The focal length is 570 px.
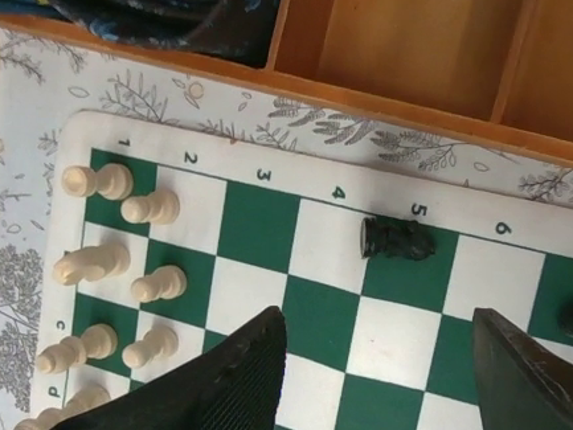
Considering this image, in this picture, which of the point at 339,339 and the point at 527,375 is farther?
the point at 339,339

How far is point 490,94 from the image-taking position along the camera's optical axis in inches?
9.00

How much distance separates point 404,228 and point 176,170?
0.114 meters

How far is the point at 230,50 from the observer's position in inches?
8.55

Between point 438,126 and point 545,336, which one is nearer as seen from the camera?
point 438,126

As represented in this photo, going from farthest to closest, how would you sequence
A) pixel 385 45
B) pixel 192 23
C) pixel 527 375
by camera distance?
pixel 385 45 > pixel 192 23 > pixel 527 375

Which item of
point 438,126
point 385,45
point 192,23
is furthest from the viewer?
point 385,45

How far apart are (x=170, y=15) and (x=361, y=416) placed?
186 mm

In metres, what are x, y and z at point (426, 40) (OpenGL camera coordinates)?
(0.059, 0.073, -0.238)

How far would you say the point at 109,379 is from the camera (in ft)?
1.015

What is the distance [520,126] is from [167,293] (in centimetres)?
17.8

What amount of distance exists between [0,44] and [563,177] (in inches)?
11.14

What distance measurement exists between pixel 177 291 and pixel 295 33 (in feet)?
0.437

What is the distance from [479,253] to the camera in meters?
0.236

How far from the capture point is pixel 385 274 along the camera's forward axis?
0.824ft

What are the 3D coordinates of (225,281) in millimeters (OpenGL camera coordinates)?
(-28, -32, -281)

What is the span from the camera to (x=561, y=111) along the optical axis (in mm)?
218

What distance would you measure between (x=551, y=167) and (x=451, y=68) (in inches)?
2.30

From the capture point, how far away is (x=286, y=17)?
213 millimetres

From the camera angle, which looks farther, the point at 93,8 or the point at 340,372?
the point at 340,372

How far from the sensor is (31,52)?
1.030ft

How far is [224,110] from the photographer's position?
27.8 centimetres

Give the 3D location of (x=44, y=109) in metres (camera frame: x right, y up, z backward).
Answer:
(-0.119, 0.053, -0.314)
